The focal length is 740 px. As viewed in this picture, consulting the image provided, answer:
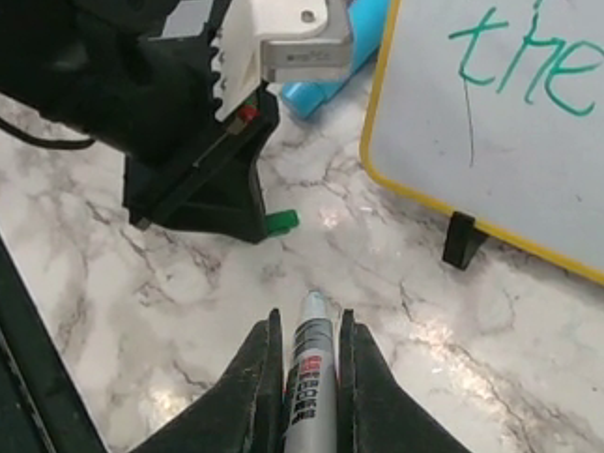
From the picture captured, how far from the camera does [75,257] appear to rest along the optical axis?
51.4 centimetres

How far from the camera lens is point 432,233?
17.21 inches

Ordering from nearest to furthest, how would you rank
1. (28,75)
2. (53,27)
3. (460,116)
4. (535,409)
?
(53,27)
(28,75)
(535,409)
(460,116)

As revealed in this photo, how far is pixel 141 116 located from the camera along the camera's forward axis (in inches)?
13.91

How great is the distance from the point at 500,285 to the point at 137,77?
0.730 ft

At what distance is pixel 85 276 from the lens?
0.505 meters

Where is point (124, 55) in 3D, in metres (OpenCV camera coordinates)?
(-0.080, -0.077, 0.339)

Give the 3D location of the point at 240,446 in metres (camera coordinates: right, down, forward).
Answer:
(-0.007, 0.027, 0.089)

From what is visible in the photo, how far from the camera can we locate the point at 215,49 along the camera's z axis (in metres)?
0.380

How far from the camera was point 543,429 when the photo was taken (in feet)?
1.199

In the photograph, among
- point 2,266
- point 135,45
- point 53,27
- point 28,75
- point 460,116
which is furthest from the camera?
point 2,266

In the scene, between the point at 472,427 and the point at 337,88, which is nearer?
the point at 472,427

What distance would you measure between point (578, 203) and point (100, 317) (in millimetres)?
305

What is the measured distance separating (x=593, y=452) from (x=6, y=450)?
1.133 ft

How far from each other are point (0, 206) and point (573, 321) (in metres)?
0.413

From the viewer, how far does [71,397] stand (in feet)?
1.529

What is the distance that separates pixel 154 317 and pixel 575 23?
11.82 inches

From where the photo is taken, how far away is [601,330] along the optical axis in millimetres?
380

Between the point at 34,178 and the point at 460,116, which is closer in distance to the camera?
the point at 460,116

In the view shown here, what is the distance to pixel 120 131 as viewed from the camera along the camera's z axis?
0.357 meters

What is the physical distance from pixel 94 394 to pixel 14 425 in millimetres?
57

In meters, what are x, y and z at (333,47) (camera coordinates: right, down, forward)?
(0.014, -0.079, 0.327)

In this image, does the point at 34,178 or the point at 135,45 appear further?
the point at 34,178
